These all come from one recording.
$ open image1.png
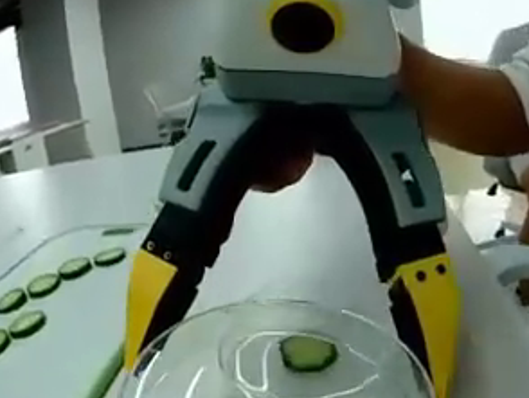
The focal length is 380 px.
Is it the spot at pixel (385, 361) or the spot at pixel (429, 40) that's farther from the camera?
the spot at pixel (429, 40)
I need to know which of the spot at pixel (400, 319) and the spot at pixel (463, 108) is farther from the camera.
the spot at pixel (463, 108)
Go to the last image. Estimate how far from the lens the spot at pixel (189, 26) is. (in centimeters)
about 457.5 cm
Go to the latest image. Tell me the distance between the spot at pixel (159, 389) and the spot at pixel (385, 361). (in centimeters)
about 8.8 cm
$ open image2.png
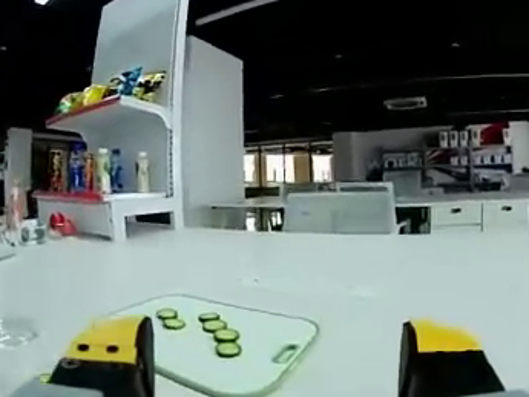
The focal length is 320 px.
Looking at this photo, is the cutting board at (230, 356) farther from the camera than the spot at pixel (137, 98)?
nope
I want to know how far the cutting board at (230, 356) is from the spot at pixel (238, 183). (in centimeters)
about 342.0 cm
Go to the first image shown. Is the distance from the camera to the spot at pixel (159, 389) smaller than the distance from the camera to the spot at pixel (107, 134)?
yep
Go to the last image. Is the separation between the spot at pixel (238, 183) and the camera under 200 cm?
nope
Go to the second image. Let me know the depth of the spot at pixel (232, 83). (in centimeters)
about 369.1 cm
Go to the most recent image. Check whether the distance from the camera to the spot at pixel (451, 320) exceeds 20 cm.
yep
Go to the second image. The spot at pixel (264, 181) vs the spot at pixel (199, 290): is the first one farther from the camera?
yep
